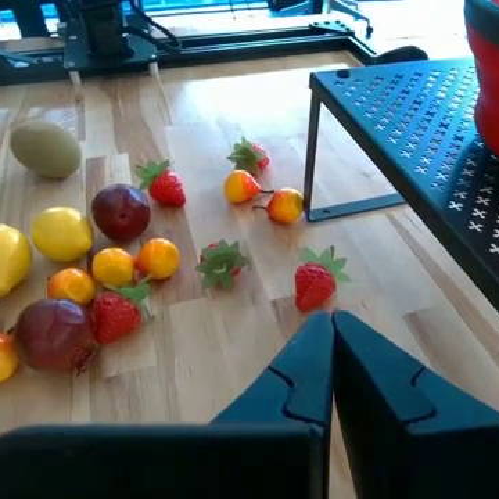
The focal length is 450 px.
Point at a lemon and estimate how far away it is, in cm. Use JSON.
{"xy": [61, 233], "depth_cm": 34.7}
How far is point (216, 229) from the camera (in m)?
0.405
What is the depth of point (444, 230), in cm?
20.9
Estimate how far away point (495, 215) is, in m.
0.210
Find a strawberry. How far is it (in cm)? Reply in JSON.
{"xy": [320, 275], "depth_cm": 33.2}
